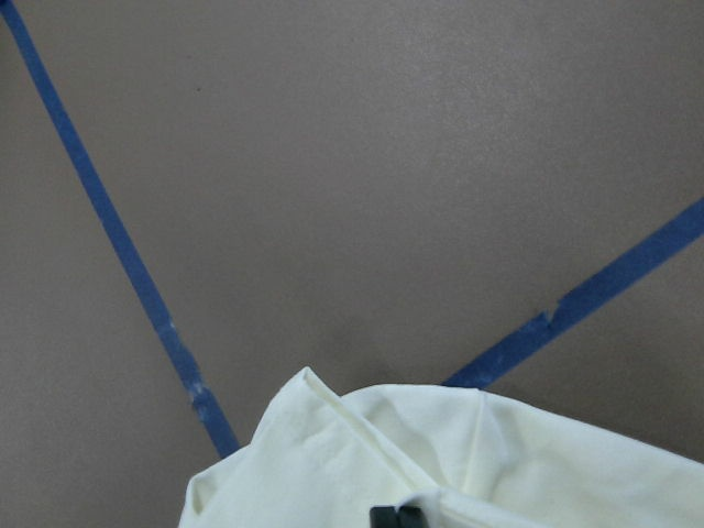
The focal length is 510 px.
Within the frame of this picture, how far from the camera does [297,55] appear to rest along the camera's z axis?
9.48 inches

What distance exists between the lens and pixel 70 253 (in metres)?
0.261

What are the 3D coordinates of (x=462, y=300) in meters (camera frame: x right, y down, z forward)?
(0.041, 0.015, 0.192)

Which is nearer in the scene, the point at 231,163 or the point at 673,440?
the point at 673,440

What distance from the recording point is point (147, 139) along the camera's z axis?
0.260m

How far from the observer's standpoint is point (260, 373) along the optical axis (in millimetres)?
213

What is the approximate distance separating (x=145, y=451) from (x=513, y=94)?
21.6cm

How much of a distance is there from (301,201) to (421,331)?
0.078 m

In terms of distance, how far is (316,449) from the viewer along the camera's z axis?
187 mm

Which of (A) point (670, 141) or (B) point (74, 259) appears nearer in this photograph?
(A) point (670, 141)

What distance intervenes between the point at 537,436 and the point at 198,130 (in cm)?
20.2

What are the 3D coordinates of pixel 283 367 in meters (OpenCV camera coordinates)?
(-0.029, 0.044, 0.210)

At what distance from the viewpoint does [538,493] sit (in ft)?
0.537

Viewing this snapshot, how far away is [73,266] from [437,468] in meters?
0.203

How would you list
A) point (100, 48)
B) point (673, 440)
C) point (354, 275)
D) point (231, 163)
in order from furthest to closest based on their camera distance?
point (100, 48), point (231, 163), point (354, 275), point (673, 440)

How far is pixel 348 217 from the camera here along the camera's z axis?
0.215 m

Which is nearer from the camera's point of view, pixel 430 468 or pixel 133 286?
pixel 430 468

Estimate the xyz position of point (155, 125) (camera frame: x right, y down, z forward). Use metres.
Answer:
(-0.101, -0.070, 0.260)

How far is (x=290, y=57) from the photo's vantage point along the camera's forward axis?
0.793 ft

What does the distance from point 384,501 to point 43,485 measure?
0.169m

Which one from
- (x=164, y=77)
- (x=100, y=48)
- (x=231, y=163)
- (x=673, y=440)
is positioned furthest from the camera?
(x=100, y=48)

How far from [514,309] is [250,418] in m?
0.114

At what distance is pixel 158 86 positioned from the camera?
26.5 cm
